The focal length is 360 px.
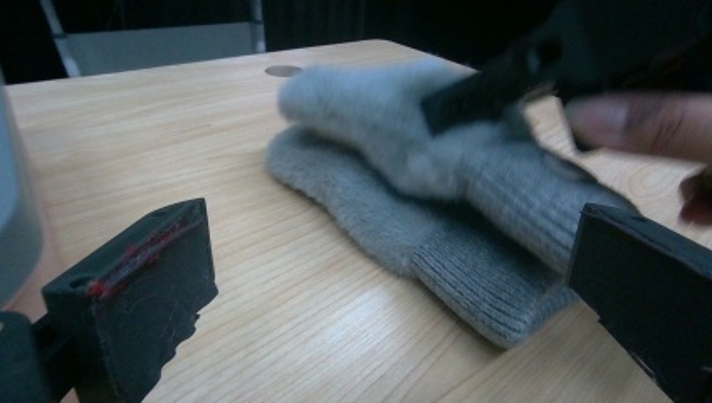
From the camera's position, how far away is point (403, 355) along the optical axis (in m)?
0.160

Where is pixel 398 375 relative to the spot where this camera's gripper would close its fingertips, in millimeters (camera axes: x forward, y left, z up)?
(40, -8, -67)

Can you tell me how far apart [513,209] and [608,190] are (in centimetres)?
3.7

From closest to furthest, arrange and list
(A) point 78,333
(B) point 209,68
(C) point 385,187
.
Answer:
(A) point 78,333, (C) point 385,187, (B) point 209,68

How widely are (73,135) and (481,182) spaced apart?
1.057ft

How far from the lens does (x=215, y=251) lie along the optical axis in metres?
0.203

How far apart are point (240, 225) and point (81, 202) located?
105 millimetres

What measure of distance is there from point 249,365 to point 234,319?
0.025 meters

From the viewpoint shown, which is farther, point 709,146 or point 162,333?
point 709,146

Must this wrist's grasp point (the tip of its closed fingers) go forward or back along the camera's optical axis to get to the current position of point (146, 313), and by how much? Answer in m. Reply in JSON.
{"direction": "back", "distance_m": 0.047}

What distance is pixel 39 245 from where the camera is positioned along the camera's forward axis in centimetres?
10.1

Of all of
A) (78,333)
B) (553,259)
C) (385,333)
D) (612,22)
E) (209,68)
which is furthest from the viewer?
(209,68)

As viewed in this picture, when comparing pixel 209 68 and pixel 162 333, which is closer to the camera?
pixel 162 333

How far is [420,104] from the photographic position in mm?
184

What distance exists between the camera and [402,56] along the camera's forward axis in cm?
56.6

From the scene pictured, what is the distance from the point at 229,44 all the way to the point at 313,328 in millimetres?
1376

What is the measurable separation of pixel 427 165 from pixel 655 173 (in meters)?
0.265

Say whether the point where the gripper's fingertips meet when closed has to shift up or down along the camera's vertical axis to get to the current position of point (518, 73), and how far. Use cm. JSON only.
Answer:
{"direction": "up", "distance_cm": 5.3}

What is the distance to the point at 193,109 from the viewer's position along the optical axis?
1.167 ft

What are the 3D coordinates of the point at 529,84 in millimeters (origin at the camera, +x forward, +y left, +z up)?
(130, -63, 42)

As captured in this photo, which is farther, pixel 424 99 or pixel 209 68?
pixel 209 68

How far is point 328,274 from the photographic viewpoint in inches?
7.70

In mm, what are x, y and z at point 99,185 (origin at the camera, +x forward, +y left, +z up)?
(245, 173, 10)

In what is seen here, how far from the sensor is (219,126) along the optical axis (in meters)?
0.328

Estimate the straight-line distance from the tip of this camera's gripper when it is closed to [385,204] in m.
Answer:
0.097

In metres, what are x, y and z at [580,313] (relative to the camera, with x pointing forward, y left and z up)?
(0.185, -0.116, -0.058)

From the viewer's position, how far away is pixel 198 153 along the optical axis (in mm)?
288
